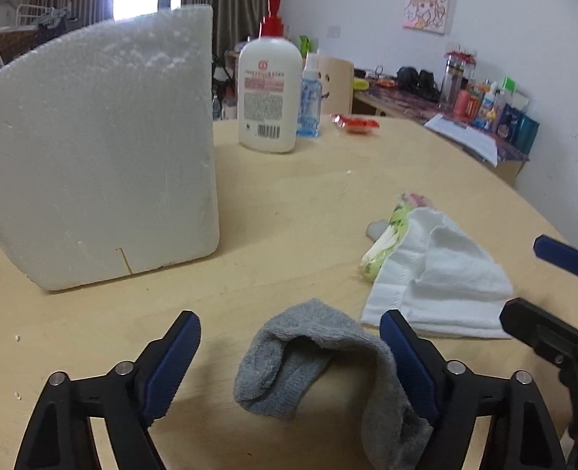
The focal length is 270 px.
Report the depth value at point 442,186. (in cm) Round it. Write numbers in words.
thirty-one centimetres

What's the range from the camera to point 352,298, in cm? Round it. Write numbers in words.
seventeen centimetres

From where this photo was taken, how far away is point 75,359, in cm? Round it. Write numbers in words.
eleven centimetres

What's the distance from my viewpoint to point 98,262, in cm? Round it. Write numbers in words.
fourteen centimetres

